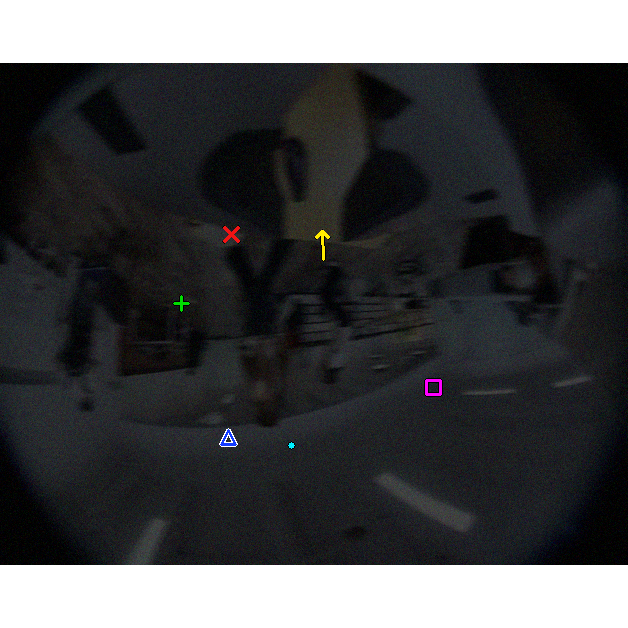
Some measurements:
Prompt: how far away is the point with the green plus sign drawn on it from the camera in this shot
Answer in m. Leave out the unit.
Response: 2.41

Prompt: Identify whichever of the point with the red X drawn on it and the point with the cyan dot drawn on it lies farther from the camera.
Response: point with the cyan dot drawn on it

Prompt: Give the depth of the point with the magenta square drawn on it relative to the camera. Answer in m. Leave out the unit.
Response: 3.52

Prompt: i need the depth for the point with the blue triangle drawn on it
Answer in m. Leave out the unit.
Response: 1.74

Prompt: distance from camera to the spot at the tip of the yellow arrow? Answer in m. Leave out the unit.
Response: 0.42

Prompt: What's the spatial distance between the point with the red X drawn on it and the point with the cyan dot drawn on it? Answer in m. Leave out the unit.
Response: 3.05

